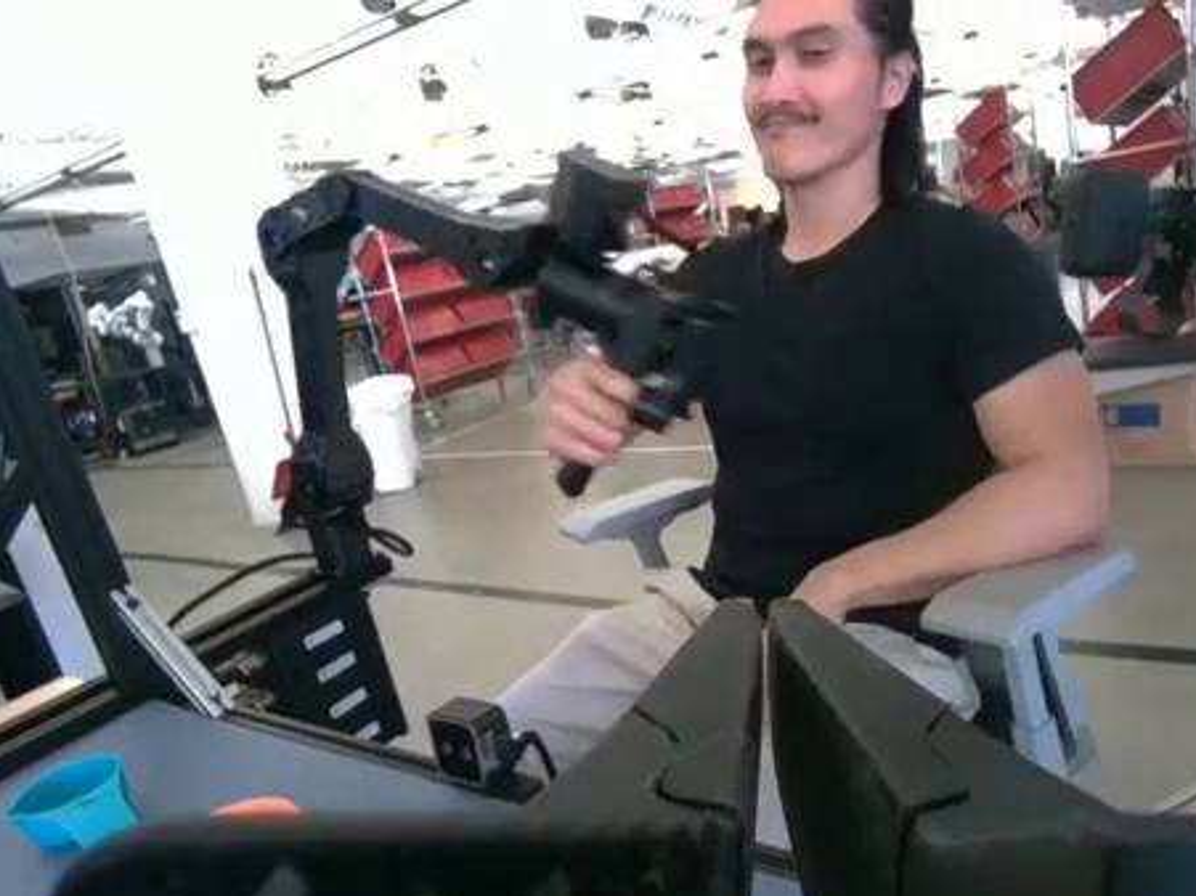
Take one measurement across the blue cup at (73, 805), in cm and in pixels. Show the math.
Physical size ~ 7.1 cm
Endpoints: (18, 824), (126, 788)
Size in pixels = sqrt((126 - 18)**2 + (824 - 788)**2) = 114 px
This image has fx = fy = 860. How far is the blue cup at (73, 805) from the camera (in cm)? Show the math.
Distance from the camera = focal length * physical size / size in pixels = 860 * 7.1 / 114 = 53.6 cm
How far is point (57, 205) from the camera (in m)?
3.89
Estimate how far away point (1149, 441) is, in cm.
302.3
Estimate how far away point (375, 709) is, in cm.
94.3
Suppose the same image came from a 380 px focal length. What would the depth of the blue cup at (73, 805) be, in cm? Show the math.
Distance from the camera = focal length * physical size / size in pixels = 380 * 7.1 / 114 = 23.7 cm
